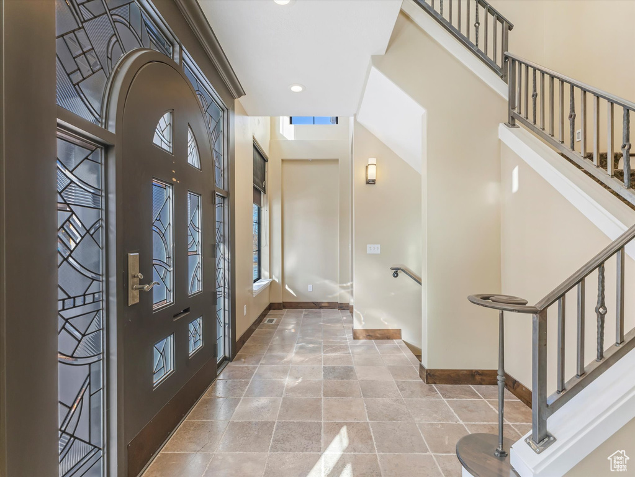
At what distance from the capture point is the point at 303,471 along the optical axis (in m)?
1.57

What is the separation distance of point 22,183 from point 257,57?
216 centimetres

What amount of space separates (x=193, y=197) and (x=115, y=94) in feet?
3.13

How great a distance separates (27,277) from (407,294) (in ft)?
11.5

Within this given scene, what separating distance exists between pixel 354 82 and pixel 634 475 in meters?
3.15

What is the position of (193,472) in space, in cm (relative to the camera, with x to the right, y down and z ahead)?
(-64, 121, 156)

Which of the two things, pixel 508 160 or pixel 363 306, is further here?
pixel 363 306

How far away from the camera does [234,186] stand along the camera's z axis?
123 inches

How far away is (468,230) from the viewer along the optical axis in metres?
2.51

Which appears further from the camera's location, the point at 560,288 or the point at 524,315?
the point at 524,315

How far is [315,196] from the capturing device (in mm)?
5516

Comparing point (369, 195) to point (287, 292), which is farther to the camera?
point (287, 292)

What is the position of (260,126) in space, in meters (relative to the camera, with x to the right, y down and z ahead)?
(-0.88, -1.73, 4.64)

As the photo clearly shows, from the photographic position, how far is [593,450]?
3.70ft

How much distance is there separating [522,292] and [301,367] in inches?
78.1

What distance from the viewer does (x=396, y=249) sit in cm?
377

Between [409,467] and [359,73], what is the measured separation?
3010mm

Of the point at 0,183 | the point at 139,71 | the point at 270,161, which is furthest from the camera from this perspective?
the point at 270,161

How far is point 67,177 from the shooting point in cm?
118

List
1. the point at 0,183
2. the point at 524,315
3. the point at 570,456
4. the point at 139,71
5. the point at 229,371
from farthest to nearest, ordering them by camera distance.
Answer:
the point at 229,371 → the point at 524,315 → the point at 139,71 → the point at 570,456 → the point at 0,183

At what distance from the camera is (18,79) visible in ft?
2.94

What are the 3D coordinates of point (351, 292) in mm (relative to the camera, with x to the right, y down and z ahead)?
(572, 916, 5133)

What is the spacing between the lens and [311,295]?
5.51m
